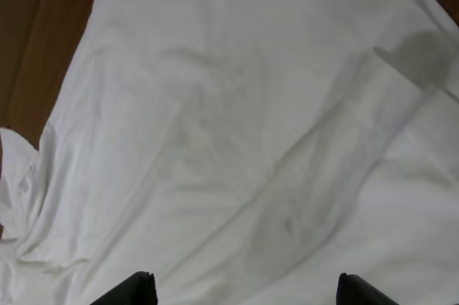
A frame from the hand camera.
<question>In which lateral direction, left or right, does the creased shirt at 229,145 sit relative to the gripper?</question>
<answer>Hmm, left.</answer>
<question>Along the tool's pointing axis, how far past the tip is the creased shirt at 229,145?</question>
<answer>The creased shirt at 229,145: 13.3 cm.</answer>
